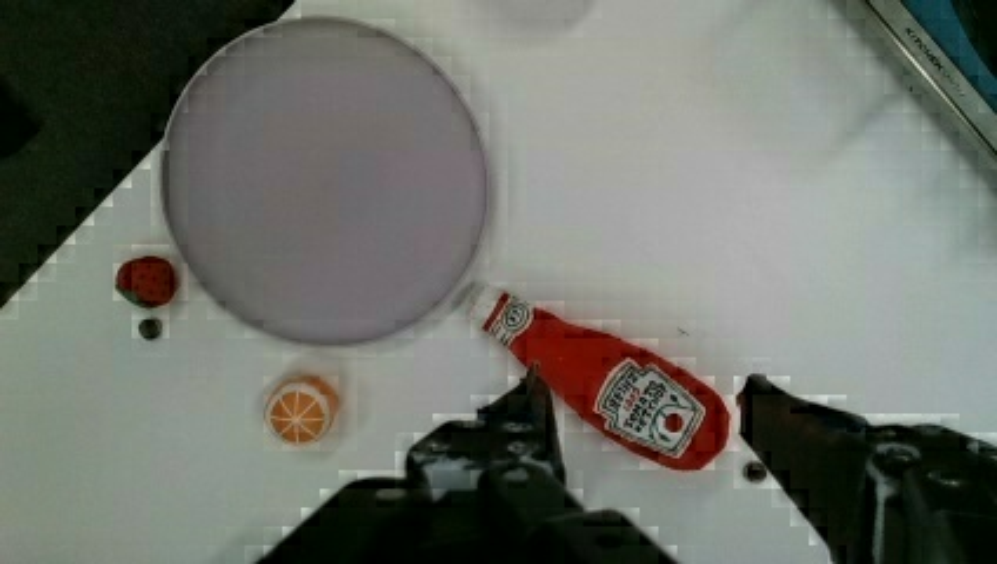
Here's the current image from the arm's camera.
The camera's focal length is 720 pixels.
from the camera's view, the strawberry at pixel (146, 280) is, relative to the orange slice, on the left.
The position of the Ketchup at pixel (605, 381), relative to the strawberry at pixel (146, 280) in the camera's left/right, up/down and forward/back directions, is 339 mm right, 71 mm down and 30 mm back.
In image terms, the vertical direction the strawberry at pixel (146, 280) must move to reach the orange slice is down.
